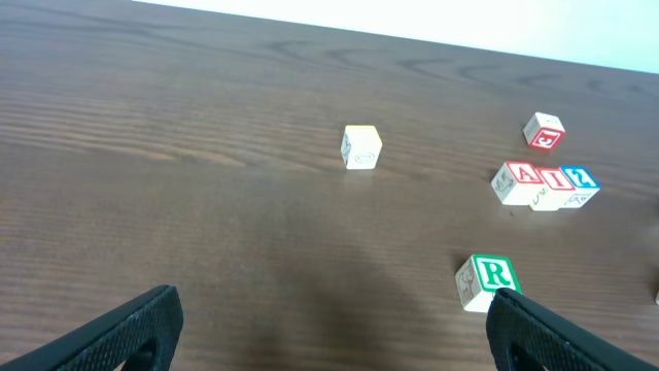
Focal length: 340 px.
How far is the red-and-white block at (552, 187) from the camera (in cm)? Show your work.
Physical size ≈ 4.1 cm
Edges: (552, 168), (552, 210)
Size in the image = 210 - 168 = 42 px
Distance from the camera = focal length * physical size / size in the image = 340 * 4.1 / 42 = 33.2 cm
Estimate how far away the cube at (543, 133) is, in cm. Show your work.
Physical size ≈ 4.1 cm
Edges: (540, 149), (548, 115)
Size in the image = sqrt((548 - 540)^2 + (149 - 115)^2) = 35 px
Distance from the camera = focal length * physical size / size in the image = 340 * 4.1 / 35 = 39.8 cm
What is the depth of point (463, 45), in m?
0.619
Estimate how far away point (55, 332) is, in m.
0.194
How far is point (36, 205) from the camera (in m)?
0.248
